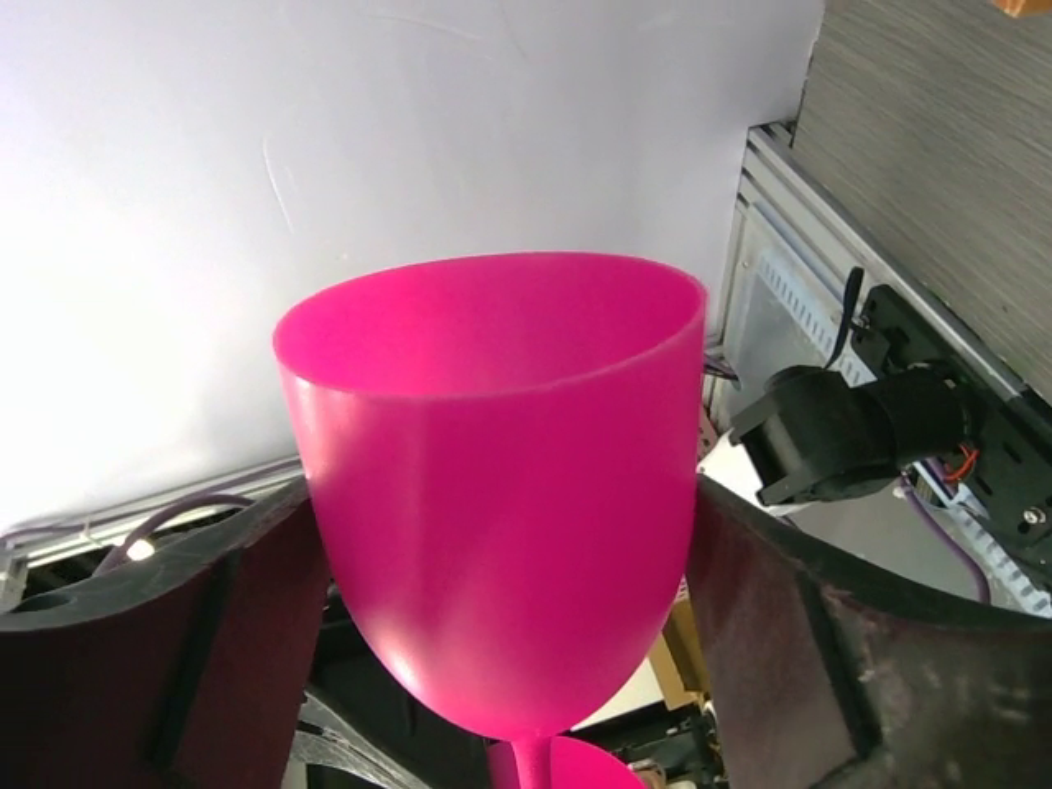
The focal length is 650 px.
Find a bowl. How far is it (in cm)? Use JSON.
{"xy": [493, 477], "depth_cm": 9.3}
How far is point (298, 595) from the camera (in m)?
0.110
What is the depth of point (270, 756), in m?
0.098
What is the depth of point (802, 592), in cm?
7.9
